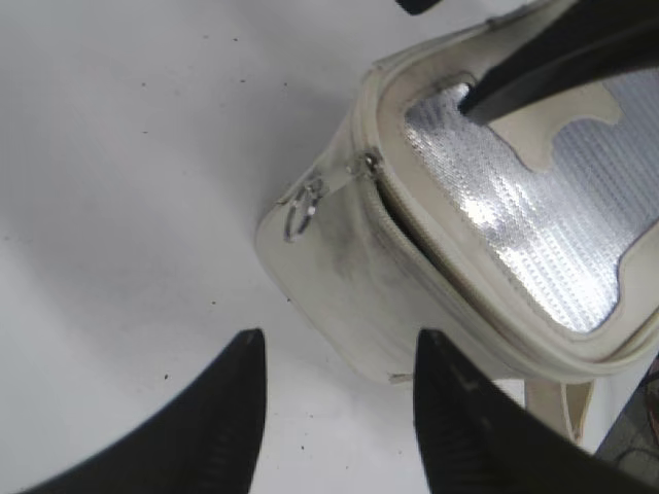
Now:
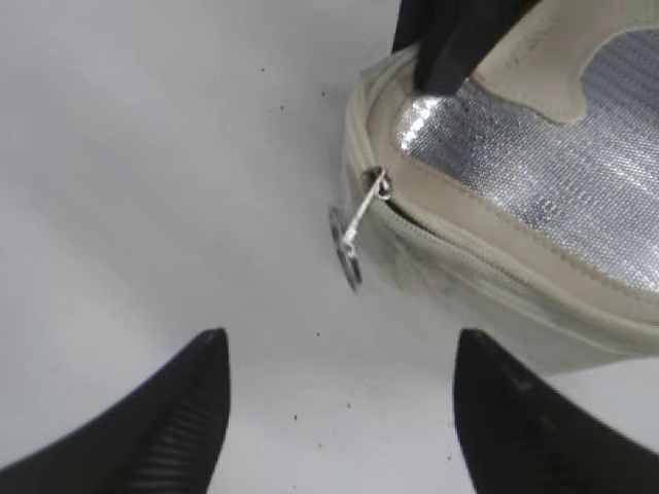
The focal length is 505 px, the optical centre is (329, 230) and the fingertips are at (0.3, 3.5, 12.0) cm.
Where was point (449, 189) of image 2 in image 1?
[436, 190]
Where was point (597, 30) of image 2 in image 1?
[571, 108]
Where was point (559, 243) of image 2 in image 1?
[509, 267]
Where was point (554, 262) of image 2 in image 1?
[502, 282]
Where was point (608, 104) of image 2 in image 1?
[564, 168]
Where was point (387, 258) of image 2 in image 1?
[340, 237]
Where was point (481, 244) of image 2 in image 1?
[450, 247]
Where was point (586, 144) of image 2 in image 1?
[542, 193]
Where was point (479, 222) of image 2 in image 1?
[453, 228]
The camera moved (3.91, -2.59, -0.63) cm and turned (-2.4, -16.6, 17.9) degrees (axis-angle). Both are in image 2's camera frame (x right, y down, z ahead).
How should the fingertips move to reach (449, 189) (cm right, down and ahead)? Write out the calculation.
Match in image 1: (436, 190)
Lens distortion: small
Corrected for the turn = (436, 190) rotated by (2.4, 16.6, -17.9) degrees = (578, 104)
Shift in x = 578 - 449 = 129 px
Pixels from centre = 578 - 329 = 249 px
Depth = (focal length × move right - pixels from centre × move ahead) / shift = (505 × 3.91 - 249 × (-0.63)) / 129 = (1974.55 - (-156.87)) / 129 = 2131.42 / 129 = 16.5 cm
Right of the camera = (x - centre x) × depth / focal length = (449 - 329) × 16.5 / 505 = 3.9 cm
Down from the camera = (y - centre y) × depth / focal length = (189 - 230) × 16.5 / 505 = -1.3 cm
Offset = (right, down, depth) - fingertips = (3.9, -1.3, 16.5) - (0.3, 3.5, 12.0) = (3.6, -4.8, 4.5) cm
Is that point where the fingertips would close? no
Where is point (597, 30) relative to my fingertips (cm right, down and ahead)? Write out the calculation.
Match in image 1: (571, 108)
Lens distortion: small
Corrected for the turn = (571, 108) rotated by (2.4, 16.6, -17.9) degrees = (720, -51)
Shift in x = 720 - 597 = 123 px
Pixels from centre = 720 - 329 = 391 px
Depth = (focal length × move right - pixels from centre × move ahead) / shift = (505 × 3.91 - 391 × (-0.63)) / 123 = (1974.55 - (-246.33)) / 123 = 2220.88 / 123 = 18.1 cm
Right of the camera ≈ 9.5 cm
Down from the camera ≈ -7.0 cm
Offset = (right, down, depth) - fingertips = (9.5, -7.0, 18.1) - (0.3, 3.5, 12.0) = (9.2, -10.5, 6.1) cm
Is that point where the fingertips would close? no
